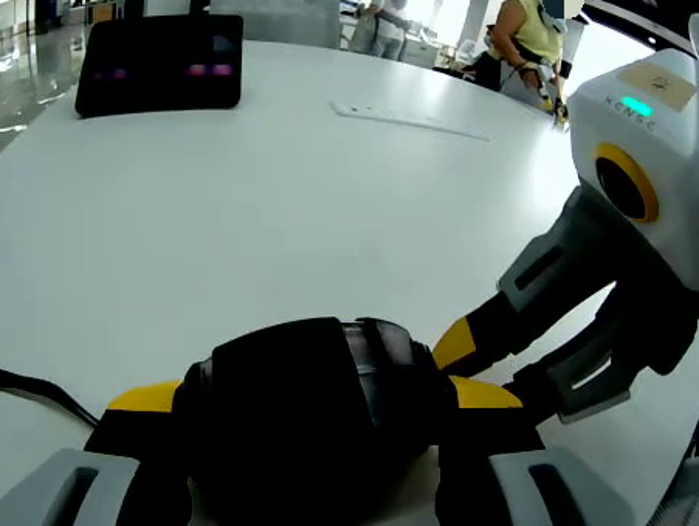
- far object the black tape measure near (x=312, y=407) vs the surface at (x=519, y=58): surface at (x=519, y=58)
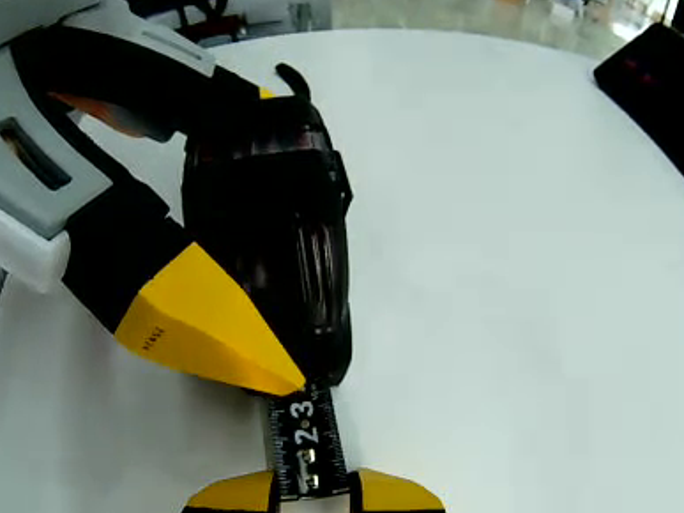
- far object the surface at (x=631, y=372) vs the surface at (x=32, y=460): surface at (x=631, y=372)
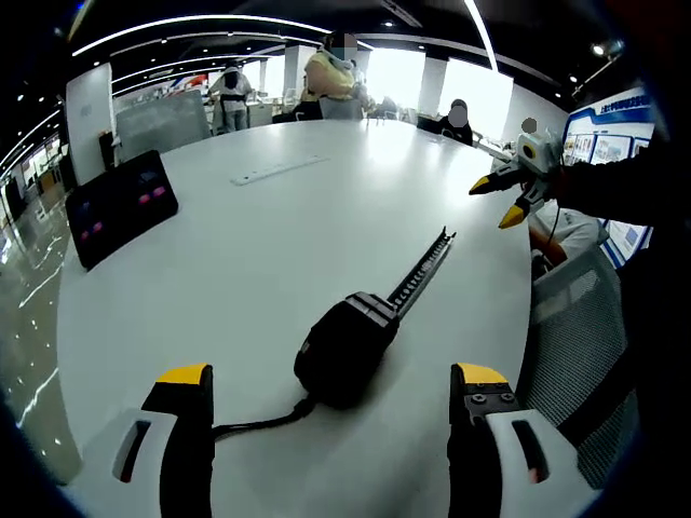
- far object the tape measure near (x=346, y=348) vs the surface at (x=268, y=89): surface at (x=268, y=89)
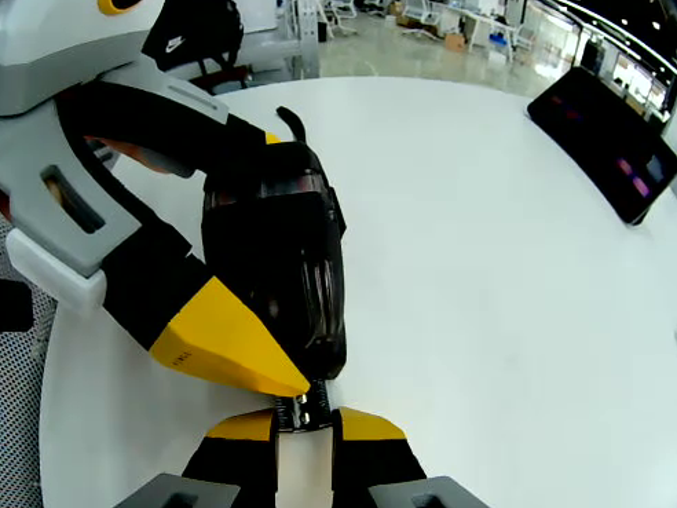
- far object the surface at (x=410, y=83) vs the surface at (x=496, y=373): surface at (x=410, y=83)
